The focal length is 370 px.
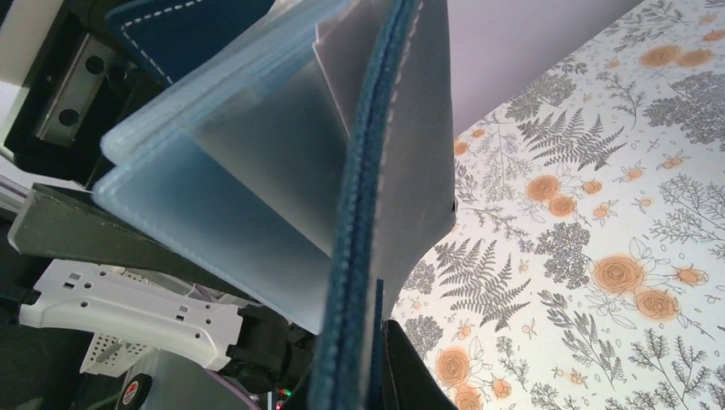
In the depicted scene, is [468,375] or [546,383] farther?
[468,375]

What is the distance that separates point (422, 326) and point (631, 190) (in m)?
0.29

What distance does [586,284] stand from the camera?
14.74 inches

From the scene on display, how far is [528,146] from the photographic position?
0.53 m

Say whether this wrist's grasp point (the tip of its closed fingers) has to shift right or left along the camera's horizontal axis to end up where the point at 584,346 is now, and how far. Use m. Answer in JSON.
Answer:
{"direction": "right", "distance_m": 0.207}

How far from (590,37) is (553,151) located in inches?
11.05

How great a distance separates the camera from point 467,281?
0.46 metres

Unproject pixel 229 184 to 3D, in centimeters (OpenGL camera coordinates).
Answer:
(-2.9, 0.5, -7.9)

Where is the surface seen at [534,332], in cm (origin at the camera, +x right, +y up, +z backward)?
(17.7, -12.9, -37.8)

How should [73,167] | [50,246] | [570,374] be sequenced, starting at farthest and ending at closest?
[570,374] > [73,167] > [50,246]

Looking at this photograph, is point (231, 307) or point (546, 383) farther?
point (231, 307)

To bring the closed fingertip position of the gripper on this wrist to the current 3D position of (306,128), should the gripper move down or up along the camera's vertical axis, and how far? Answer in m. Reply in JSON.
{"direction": "up", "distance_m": 0.052}

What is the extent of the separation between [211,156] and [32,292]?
376mm

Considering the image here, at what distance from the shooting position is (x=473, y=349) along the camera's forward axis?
1.334 feet

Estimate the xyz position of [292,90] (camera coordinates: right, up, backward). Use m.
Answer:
(-0.015, 0.024, -0.076)

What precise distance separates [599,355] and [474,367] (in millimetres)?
121

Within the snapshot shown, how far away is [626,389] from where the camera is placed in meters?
0.31

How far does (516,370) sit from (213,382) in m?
0.52

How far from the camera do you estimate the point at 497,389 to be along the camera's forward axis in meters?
0.37

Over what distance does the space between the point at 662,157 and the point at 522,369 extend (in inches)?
11.05

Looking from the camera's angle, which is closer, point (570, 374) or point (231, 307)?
point (570, 374)

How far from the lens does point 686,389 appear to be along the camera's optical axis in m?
0.29

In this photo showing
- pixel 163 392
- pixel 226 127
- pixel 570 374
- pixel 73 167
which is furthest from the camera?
pixel 163 392

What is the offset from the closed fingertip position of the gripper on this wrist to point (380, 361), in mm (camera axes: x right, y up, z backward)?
(1, 4, 24)

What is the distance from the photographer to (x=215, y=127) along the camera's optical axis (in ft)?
0.23

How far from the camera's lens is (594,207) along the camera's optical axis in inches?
16.40

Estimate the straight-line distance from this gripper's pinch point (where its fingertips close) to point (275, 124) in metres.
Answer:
0.06
